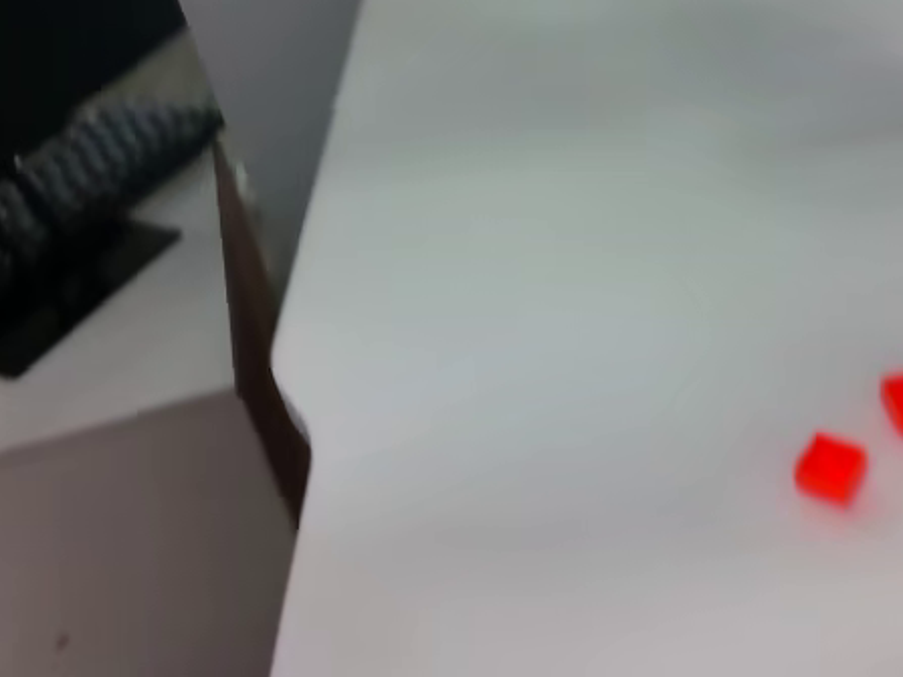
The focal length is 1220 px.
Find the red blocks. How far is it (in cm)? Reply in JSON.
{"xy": [829, 467], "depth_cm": 35.9}
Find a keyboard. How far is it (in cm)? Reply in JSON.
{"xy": [63, 186], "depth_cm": 95.4}
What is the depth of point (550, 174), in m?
0.512
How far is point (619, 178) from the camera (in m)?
0.500
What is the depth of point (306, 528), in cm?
39.1
